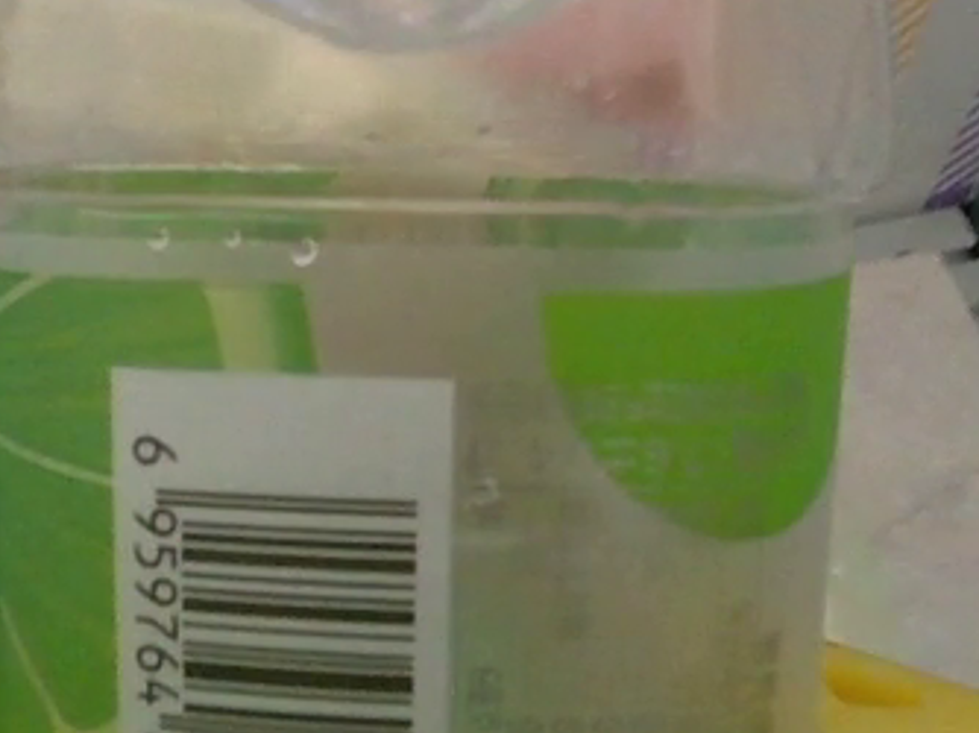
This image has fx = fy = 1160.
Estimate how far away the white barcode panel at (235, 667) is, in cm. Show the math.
True size ≈ 1.7 cm
Edges: (121, 667), (449, 667)
Size in pixels = 449 - 121 = 328 px
Depth = focal length * true size / size in pixels = 1160 * 1.7 / 328 = 6.0 cm
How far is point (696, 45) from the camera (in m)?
0.061
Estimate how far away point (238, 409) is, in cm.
5.7
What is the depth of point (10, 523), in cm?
6.2
